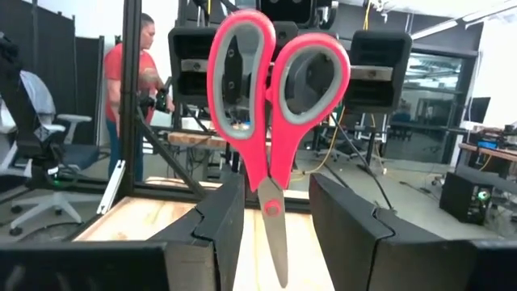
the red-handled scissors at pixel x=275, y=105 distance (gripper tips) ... 5 cm
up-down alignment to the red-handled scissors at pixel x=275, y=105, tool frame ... up: 3 cm
